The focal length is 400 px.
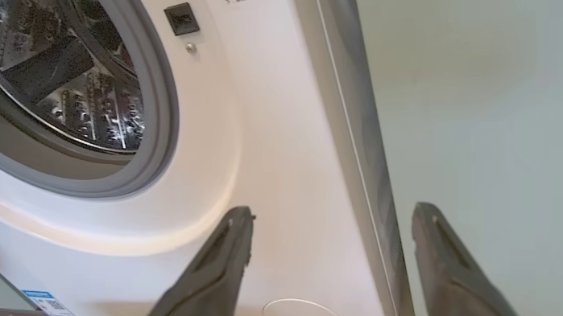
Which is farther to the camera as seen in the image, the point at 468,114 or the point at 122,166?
the point at 122,166

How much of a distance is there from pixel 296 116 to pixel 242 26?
0.266 feet

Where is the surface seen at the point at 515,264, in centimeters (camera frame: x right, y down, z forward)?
(23.3, 10.8, 36.8)

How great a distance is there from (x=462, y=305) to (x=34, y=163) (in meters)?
0.539

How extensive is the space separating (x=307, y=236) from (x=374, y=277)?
9.4 cm

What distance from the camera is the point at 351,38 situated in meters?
0.286

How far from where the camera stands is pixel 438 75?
10.74 inches

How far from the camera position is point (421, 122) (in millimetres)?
300

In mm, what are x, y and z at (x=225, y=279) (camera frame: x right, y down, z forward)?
(-10, 23, 77)

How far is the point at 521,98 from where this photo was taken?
0.267m

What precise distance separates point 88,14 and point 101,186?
0.387 metres

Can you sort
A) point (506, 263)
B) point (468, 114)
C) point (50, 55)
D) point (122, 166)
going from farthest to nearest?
point (50, 55) > point (122, 166) > point (506, 263) > point (468, 114)

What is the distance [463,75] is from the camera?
10.55 inches

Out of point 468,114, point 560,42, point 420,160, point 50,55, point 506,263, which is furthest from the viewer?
point 50,55

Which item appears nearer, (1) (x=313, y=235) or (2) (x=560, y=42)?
(2) (x=560, y=42)

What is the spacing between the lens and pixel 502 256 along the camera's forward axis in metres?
0.366

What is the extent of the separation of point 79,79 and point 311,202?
1.631 feet

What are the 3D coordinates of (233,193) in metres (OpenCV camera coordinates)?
(-0.047, 0.036, 0.398)

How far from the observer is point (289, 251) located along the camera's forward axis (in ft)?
1.420

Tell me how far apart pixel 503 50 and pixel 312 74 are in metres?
0.135

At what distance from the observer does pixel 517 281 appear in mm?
382

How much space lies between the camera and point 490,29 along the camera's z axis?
24.5cm

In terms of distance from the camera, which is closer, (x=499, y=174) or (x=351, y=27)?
(x=351, y=27)
